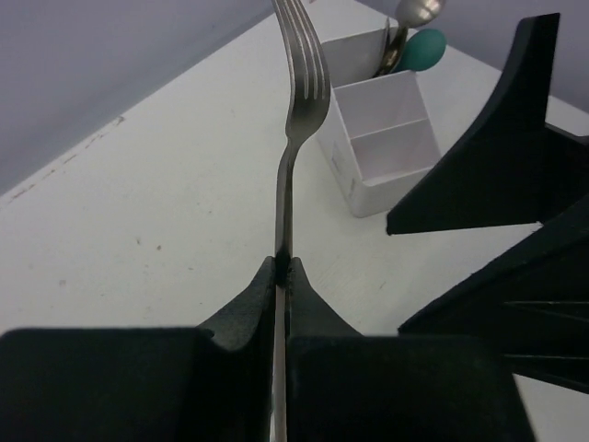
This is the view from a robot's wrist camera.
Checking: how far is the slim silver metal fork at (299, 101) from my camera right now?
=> Around 122 mm.
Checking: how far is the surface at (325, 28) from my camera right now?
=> Around 598 mm.
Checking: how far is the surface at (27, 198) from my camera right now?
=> Around 443 mm.
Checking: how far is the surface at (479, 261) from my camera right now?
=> Around 401 mm.
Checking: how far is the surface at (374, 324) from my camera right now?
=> Around 369 mm.
